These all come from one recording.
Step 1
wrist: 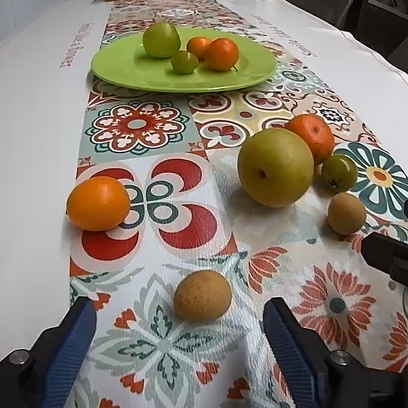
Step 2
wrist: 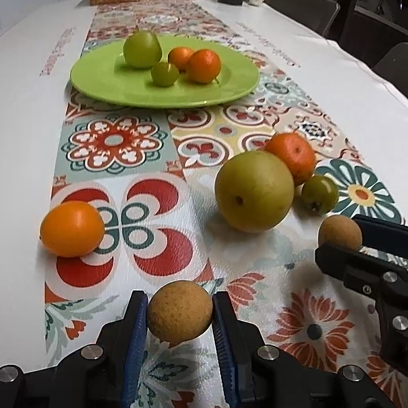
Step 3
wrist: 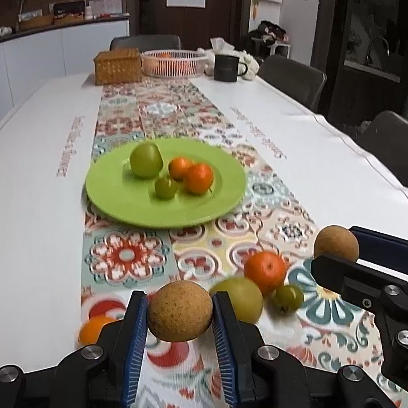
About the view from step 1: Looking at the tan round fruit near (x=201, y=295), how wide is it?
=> About 28 millimeters
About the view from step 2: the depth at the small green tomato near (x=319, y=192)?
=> About 178 millimeters
